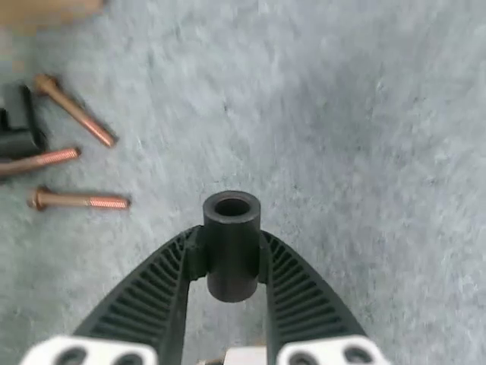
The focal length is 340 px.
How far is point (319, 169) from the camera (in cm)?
26.4
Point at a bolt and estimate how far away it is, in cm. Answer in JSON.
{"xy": [46, 85], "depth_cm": 26.3}
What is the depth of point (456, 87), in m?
0.26
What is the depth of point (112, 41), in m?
0.27
